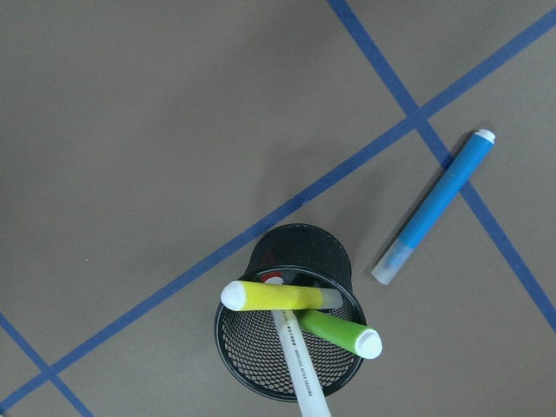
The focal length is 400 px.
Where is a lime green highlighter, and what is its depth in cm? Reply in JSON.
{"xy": [334, 329], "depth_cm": 23.0}
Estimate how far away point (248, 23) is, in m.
0.29
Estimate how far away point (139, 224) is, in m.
0.33
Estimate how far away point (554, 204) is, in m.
0.29
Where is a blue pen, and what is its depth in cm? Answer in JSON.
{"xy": [433, 205], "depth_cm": 29.4}
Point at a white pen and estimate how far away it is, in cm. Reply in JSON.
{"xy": [297, 360], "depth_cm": 23.2}
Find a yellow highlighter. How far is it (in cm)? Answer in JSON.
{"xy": [278, 296], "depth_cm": 24.0}
